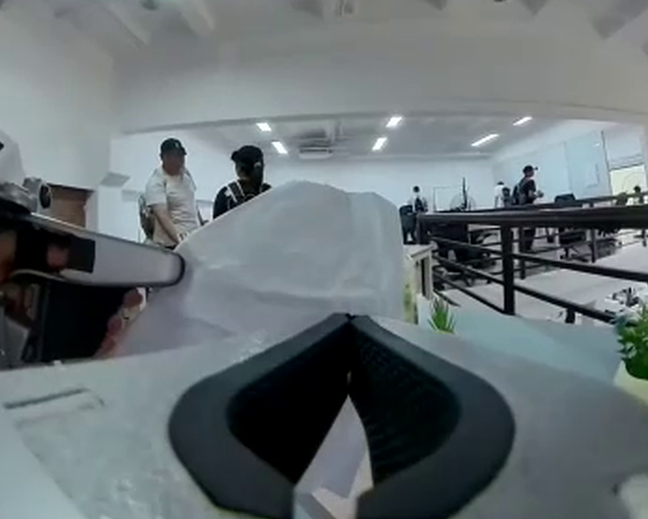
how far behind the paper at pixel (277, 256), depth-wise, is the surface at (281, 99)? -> I'd say 8.1 ft.
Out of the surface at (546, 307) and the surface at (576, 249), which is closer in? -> I'd say the surface at (546, 307).
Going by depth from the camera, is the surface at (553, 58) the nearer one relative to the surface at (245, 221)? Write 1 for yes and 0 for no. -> 0
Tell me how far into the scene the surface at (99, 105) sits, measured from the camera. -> Roughly 8.5 ft.
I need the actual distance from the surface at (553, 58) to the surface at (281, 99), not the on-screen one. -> I get 12.3 ft.
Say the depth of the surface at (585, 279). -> Roughly 8.4 ft from the viewpoint.
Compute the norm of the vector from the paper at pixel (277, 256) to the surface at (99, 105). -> I'd say 13.0 ft.
